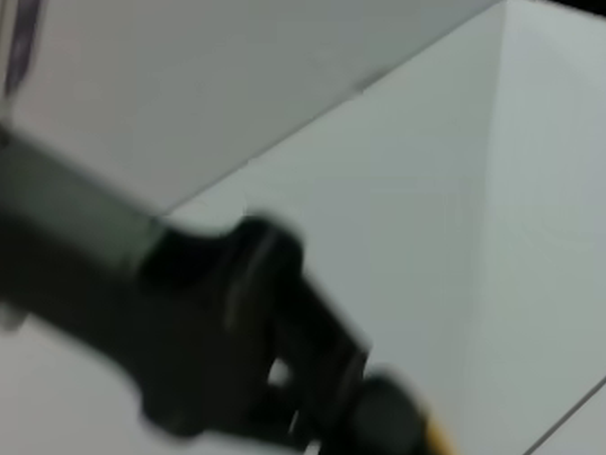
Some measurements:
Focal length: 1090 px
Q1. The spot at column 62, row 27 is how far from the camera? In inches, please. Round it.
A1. Looks like 29in.

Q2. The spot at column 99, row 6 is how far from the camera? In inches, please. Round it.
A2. Looks like 29in.

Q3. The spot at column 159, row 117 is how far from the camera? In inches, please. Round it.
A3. Looks like 32in.

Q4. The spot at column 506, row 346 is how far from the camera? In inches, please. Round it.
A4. Looks like 26in.

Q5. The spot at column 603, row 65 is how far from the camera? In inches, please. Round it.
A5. Looks like 35in.

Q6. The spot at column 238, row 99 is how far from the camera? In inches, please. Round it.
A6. Looks like 33in.

